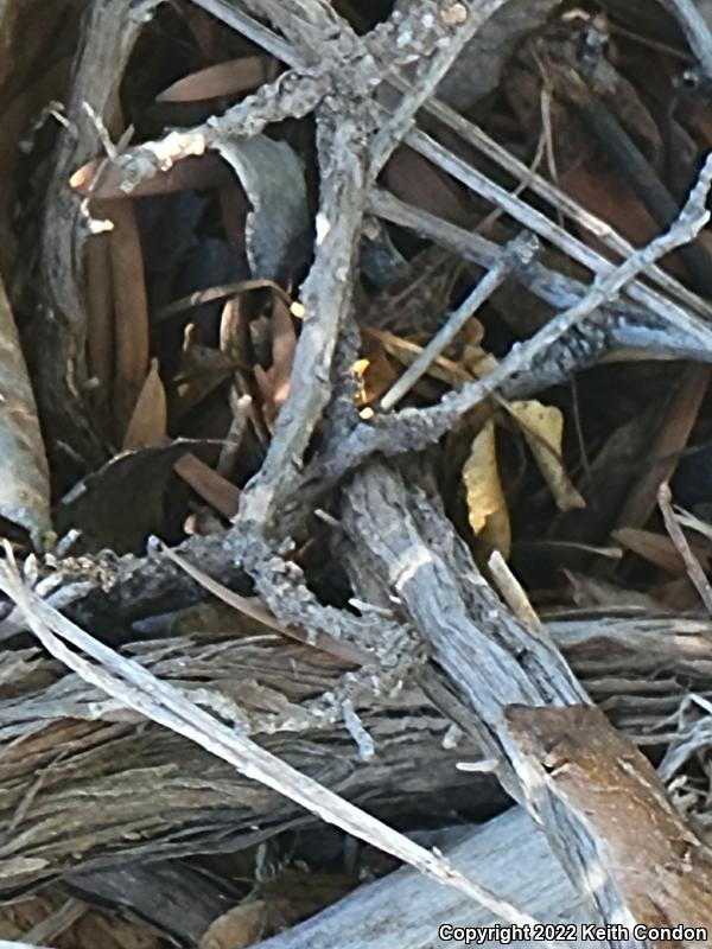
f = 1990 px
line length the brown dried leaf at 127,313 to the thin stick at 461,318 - 4 inches.
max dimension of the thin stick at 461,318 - 2 inches.
